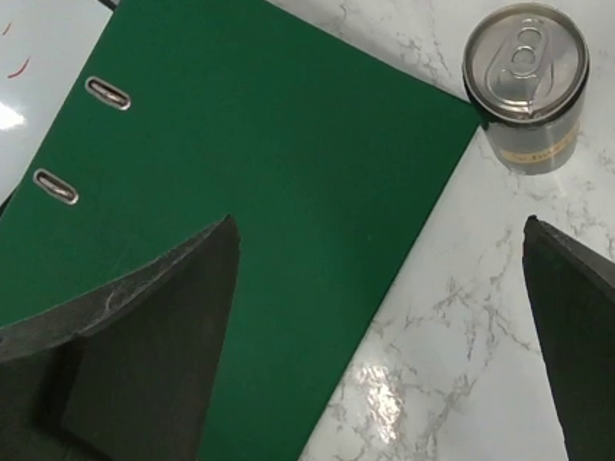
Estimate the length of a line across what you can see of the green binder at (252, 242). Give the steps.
True size ≈ 27.7 cm
Endpoints: (49, 133), (376, 309)
Apparent size = sqrt((376 - 49)^2 + (309 - 133)^2) = 371 px
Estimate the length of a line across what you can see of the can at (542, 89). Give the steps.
True size ≈ 5.1 cm
Endpoints: (466, 89), (585, 89)
Apparent size = 585 - 466 = 119 px
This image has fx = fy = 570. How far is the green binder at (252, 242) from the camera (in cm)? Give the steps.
Depth = focal length * true size / apparent size = 570 * 27.7 / 371 = 42.6 cm
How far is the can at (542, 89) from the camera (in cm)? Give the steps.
Depth = focal length * true size / apparent size = 570 * 5.1 / 119 = 24.4 cm
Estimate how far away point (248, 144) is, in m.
0.410
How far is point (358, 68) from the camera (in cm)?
40.9
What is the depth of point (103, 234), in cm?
41.4
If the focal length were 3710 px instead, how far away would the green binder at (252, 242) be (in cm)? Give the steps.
Depth = focal length * true size / apparent size = 3710 * 27.7 / 371 = 277.0 cm
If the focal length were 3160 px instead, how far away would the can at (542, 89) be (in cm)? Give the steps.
Depth = focal length * true size / apparent size = 3160 * 5.1 / 119 = 135.4 cm
